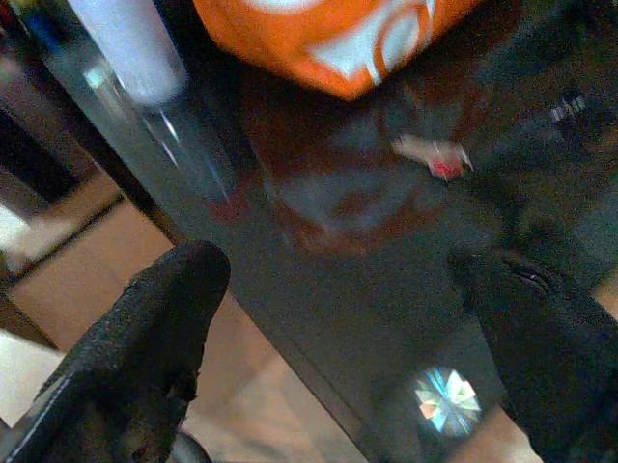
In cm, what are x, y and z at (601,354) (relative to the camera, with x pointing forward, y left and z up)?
(6.1, -4.6, -1.9)

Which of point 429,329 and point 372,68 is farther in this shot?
point 372,68

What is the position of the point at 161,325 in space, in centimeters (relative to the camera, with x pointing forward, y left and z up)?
(6.8, 2.6, -1.6)

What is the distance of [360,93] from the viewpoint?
1.080ft

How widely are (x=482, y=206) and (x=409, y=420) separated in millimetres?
139

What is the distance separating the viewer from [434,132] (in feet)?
0.962

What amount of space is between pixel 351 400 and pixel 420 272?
8.6 centimetres

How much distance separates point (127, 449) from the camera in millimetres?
61

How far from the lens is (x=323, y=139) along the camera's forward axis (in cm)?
31.1

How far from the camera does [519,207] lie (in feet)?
0.821

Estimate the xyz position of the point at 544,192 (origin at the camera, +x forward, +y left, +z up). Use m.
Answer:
(0.253, -0.151, 0.026)

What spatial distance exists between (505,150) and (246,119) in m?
0.208

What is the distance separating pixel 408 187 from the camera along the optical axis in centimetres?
27.1

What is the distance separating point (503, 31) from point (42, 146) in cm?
93.8

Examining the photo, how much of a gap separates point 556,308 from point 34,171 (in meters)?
1.042

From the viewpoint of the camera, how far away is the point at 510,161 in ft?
0.879

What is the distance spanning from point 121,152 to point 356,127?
21.3 centimetres

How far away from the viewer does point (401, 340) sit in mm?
223

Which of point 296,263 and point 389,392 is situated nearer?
point 389,392

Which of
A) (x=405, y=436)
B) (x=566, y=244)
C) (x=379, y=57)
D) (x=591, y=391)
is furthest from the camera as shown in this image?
(x=379, y=57)

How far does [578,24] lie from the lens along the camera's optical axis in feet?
1.080

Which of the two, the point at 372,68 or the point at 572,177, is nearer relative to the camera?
the point at 572,177

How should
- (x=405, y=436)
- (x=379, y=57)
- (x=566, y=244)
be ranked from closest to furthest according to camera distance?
(x=405, y=436)
(x=566, y=244)
(x=379, y=57)
